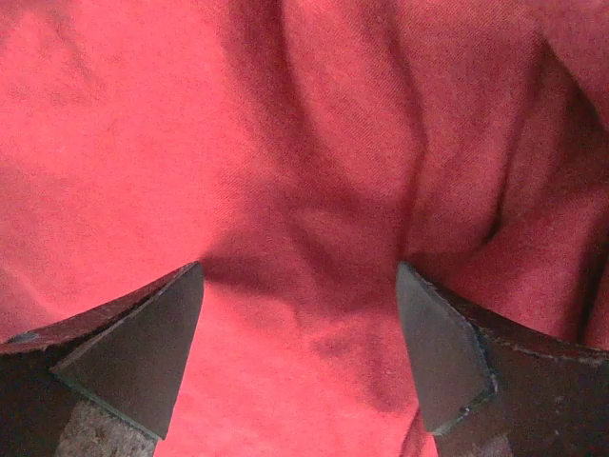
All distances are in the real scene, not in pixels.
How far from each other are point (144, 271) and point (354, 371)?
104 millimetres

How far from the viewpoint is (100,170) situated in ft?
0.50

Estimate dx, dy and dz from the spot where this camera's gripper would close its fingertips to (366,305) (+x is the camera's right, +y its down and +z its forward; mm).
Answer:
(27, 13, 2)

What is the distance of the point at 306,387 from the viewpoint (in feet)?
0.58

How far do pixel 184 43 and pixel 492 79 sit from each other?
0.323ft

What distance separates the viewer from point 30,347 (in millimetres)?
65

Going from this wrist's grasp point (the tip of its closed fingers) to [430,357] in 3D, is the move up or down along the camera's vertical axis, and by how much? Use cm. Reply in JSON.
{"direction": "down", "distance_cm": 1.9}

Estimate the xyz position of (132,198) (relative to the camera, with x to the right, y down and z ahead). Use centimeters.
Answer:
(-7.4, -1.2, 15.4)

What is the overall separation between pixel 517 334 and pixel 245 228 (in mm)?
97

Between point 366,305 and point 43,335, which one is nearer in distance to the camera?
point 43,335

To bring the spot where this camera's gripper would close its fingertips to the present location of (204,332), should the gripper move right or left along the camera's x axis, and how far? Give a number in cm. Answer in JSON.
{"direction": "left", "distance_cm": 4.6}

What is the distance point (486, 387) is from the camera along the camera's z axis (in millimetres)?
71

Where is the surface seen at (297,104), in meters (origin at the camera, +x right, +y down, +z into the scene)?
(-0.005, -0.041, 0.126)

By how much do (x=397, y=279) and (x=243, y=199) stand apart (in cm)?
6.6

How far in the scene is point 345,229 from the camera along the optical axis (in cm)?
14.0

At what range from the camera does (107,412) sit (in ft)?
0.26

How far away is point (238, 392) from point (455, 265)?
0.13 meters

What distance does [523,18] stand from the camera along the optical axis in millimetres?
103

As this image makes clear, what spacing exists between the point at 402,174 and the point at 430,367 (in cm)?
6.2

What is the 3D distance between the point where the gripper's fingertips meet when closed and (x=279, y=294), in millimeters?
13

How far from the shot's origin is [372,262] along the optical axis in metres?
0.14

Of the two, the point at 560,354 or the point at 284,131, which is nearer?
the point at 560,354

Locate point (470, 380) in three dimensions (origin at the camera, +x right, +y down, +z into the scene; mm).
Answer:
(34, 33, 79)

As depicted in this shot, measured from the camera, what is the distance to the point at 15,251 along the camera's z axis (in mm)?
180

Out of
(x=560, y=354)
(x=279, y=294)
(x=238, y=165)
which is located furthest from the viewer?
(x=279, y=294)

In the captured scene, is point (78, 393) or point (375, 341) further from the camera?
point (375, 341)

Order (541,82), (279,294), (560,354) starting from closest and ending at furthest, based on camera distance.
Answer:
(560,354) < (541,82) < (279,294)
